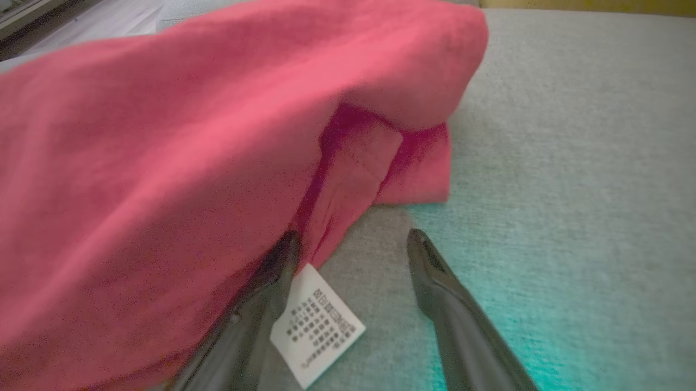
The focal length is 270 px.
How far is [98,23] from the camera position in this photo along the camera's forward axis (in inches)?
62.87

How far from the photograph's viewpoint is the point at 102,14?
1702 millimetres

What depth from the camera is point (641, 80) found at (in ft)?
0.421
